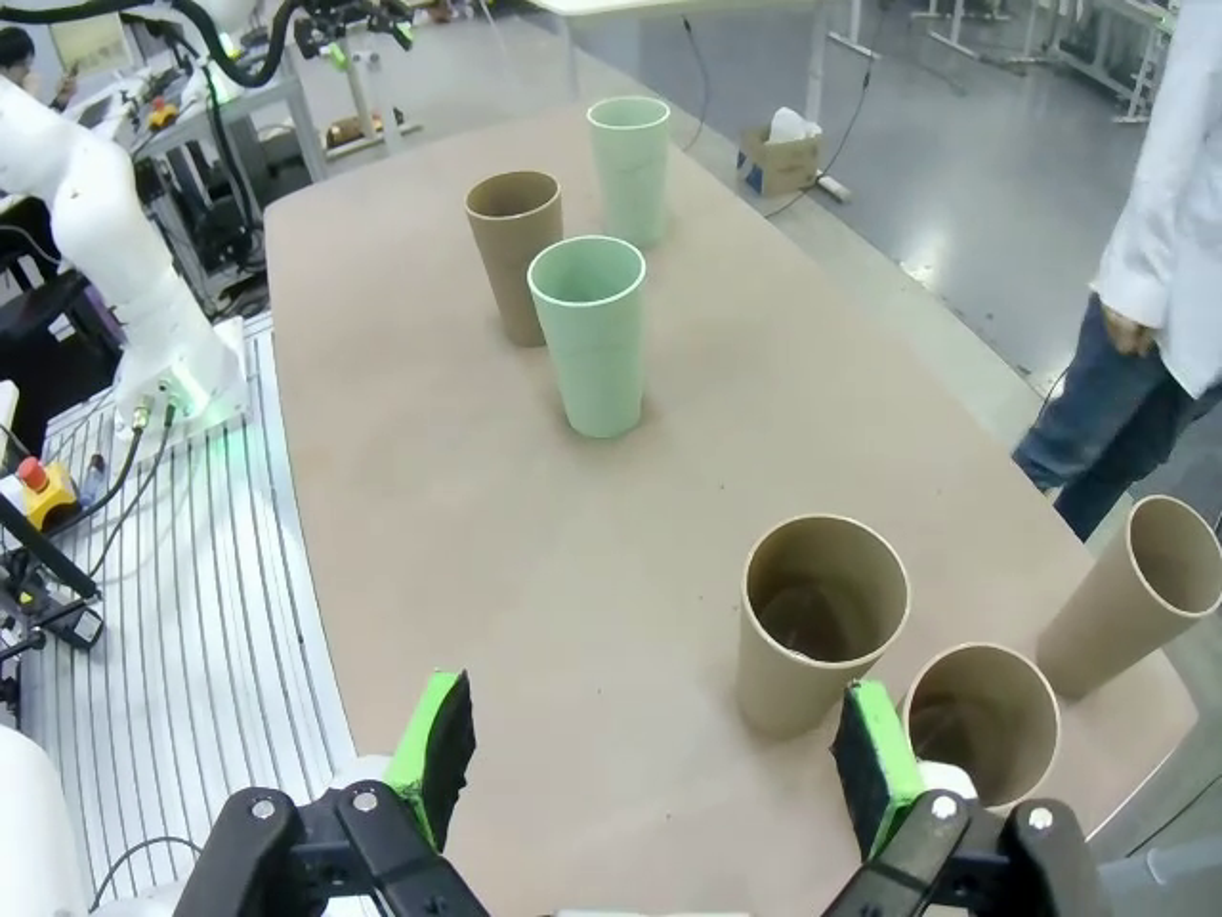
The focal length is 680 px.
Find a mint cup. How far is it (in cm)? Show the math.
Pixel: (583, 277)
Opposite edges: (586, 237), (586, 434)
Size in pixels = 434 - 237 = 197 px
Physical size ~ 17.0 cm
Distance = focal length * physical size / size in pixels = 680 * 17.0 / 197 = 58.7 cm
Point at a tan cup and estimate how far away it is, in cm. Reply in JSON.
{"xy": [520, 220], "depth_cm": 55.1}
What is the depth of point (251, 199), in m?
2.152
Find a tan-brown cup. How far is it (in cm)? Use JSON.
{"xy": [1156, 545], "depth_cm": 35.7}
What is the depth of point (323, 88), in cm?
355.8
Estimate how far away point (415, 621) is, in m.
0.511
